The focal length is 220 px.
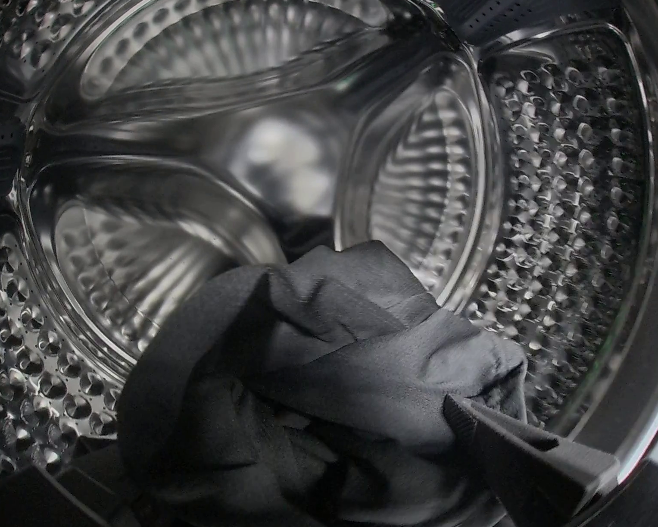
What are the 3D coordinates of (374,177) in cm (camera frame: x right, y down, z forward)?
(3.6, -6.9, 17.4)

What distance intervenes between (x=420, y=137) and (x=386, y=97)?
0.187 feet

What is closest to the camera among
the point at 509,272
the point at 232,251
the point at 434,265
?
the point at 232,251

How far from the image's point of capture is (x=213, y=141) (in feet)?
0.444

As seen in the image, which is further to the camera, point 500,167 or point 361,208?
point 500,167

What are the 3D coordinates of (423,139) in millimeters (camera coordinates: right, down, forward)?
(91, -124, 198)

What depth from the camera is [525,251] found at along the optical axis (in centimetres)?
19.0

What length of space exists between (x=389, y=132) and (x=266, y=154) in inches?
4.03

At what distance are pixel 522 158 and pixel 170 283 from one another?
36.4 centimetres

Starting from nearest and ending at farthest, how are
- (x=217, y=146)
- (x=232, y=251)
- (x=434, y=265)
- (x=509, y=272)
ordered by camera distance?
(x=217, y=146) < (x=232, y=251) < (x=509, y=272) < (x=434, y=265)

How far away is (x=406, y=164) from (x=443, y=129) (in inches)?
3.01

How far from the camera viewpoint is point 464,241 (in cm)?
25.8

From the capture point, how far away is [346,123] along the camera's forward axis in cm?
15.3

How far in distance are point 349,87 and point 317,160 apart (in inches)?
2.56

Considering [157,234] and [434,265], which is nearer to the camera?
[157,234]

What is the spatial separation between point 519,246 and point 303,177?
23.1 cm

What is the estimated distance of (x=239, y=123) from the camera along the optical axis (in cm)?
13.5

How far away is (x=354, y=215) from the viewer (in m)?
0.168

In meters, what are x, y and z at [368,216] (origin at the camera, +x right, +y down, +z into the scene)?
(0.031, -0.038, 0.175)

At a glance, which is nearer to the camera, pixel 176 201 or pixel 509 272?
pixel 176 201

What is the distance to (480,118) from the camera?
206 mm

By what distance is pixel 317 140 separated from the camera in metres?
0.147

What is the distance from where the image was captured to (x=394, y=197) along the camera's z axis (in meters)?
0.196
